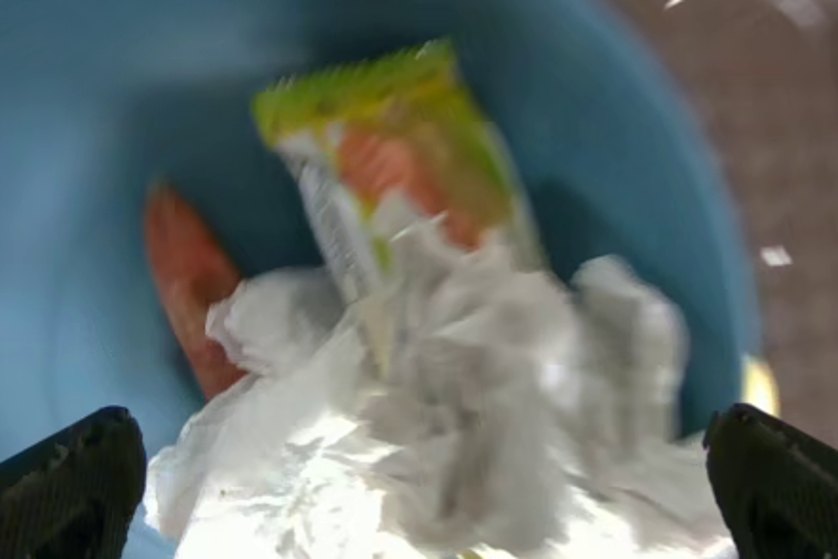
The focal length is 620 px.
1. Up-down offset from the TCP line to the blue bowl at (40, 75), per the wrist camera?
Up by 4.1 centimeters
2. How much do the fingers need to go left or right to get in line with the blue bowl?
Left by 8.5 centimeters
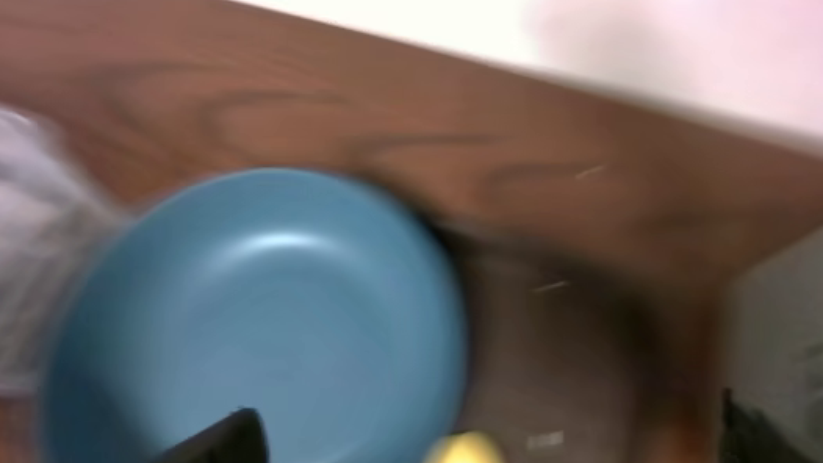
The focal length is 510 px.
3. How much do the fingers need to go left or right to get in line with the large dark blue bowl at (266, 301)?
Left by 12.9 centimeters
